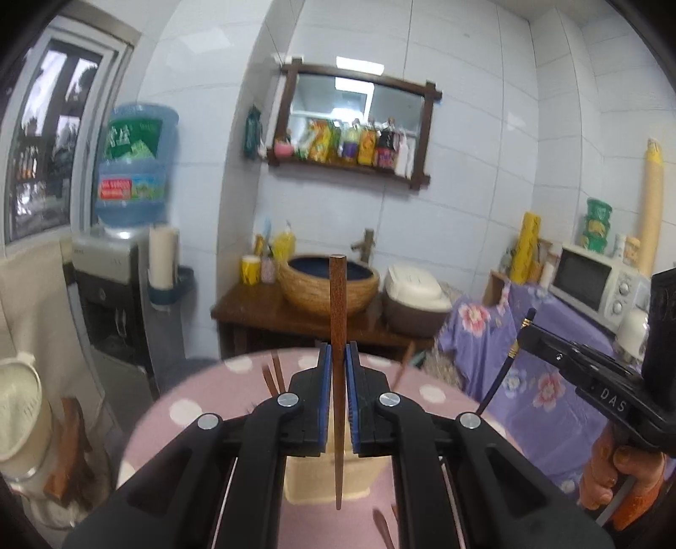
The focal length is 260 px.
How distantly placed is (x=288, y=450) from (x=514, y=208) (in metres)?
1.55

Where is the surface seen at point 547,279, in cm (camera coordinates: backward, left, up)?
(-92.2, -97.4, 2.0)

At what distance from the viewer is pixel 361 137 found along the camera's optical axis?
3.236 feet

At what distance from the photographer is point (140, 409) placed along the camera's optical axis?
2.243ft

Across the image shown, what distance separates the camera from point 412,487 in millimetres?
44

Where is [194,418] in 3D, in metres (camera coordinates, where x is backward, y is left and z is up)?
(-0.384, 0.272, -0.253)

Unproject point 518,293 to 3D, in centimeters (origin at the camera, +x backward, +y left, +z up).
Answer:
(-101.0, -84.8, -4.5)

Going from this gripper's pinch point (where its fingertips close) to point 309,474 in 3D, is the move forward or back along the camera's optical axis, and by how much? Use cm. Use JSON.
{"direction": "forward", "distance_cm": 10.4}

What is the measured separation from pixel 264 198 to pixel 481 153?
1.11m

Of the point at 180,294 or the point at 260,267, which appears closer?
the point at 180,294

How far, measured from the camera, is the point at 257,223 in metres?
1.17

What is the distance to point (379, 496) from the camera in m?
0.31

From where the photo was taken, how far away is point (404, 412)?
7.0 cm

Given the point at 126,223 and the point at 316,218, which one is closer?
the point at 126,223

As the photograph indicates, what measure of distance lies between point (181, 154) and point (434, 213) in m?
1.13

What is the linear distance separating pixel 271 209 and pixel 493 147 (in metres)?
1.20

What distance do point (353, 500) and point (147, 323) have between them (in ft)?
2.44

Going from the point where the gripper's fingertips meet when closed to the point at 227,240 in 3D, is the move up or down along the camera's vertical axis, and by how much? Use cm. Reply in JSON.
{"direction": "up", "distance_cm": 19.2}

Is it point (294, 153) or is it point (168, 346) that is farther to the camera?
point (294, 153)

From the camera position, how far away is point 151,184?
575mm

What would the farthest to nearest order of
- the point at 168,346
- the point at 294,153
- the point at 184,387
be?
the point at 294,153 → the point at 168,346 → the point at 184,387

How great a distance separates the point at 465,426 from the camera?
0.06 metres

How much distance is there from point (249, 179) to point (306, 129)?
1.141 feet

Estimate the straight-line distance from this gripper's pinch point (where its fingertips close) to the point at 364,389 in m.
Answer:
0.05

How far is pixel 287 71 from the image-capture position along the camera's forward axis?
35.35 inches

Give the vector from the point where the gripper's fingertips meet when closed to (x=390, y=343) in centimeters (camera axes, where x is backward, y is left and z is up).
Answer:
(-71.7, -17.5, -16.7)

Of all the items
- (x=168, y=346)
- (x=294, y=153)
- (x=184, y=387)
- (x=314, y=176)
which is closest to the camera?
(x=184, y=387)
